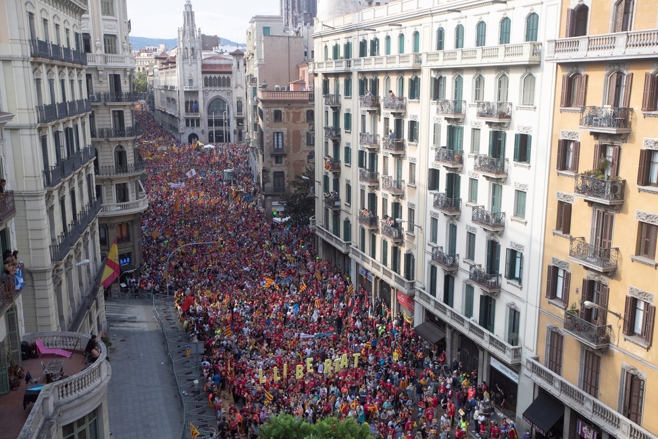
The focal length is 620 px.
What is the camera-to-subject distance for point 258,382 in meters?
35.7

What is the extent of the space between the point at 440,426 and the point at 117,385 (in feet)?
62.7

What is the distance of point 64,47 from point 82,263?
12388mm

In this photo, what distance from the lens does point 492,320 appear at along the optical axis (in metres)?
36.3

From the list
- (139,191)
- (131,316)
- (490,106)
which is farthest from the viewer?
(139,191)

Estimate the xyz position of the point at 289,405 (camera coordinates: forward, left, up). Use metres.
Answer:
(33.09, 2.10, -9.99)

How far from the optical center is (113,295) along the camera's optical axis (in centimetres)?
5288

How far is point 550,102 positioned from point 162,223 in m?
46.9

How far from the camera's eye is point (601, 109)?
2730cm

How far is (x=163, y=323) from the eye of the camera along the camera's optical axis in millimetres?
46250

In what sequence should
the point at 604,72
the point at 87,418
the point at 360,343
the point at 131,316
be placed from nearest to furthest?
the point at 87,418 → the point at 604,72 → the point at 360,343 → the point at 131,316

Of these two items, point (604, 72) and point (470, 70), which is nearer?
point (604, 72)

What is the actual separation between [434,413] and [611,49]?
20477mm

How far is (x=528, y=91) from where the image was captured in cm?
3228

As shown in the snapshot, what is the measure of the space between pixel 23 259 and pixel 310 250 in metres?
37.5

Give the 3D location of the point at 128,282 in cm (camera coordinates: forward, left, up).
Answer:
(5397, 1753, -547)

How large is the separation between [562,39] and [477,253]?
44.1ft

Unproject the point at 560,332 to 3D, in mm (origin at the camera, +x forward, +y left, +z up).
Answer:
(30797, -11547, -5651)

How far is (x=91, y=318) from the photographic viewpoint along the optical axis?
39656 mm

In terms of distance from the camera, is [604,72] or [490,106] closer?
[604,72]

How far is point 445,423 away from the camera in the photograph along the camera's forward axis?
3147cm

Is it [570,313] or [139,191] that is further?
[139,191]

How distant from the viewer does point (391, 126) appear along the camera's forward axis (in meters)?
46.8
